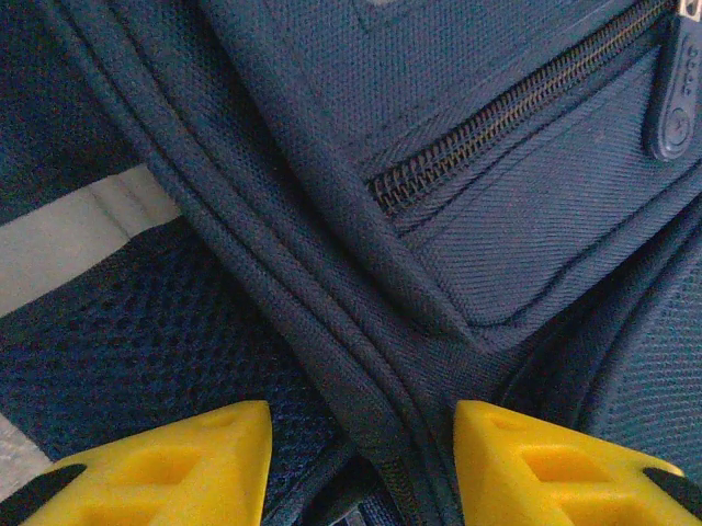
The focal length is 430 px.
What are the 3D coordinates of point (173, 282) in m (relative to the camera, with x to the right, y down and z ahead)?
(-0.034, 0.004, 0.085)

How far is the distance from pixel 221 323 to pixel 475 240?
2.18 inches

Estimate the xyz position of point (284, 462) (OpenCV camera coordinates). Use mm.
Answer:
(-14, 44, 94)

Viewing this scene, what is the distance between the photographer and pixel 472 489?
7.9 cm

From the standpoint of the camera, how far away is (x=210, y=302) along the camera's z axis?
8.8 centimetres

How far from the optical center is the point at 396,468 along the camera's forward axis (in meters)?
0.093

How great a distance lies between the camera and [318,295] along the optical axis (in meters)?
0.078

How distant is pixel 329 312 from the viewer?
3.11 inches

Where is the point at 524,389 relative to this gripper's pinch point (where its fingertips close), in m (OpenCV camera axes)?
(0.042, -0.003, 0.014)

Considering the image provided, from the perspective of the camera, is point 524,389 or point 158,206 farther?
point 524,389

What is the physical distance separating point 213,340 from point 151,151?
0.040 meters

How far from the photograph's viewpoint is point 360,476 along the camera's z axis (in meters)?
0.102

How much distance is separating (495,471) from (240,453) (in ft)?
0.137

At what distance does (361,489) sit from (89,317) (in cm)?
7.1

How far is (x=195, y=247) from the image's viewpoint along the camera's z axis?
8.7 cm

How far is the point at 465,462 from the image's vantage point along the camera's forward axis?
0.272 feet

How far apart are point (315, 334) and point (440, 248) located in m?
0.030

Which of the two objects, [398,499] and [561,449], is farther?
[398,499]

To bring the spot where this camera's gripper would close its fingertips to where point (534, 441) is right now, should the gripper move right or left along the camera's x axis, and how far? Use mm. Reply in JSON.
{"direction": "right", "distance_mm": 29}

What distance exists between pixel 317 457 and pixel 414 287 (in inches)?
1.82

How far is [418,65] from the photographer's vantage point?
0.259 feet

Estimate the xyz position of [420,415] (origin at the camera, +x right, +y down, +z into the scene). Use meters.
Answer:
(0.015, 0.032, 0.089)

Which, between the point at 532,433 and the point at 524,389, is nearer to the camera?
the point at 532,433

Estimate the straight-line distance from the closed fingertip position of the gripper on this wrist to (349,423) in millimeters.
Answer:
5
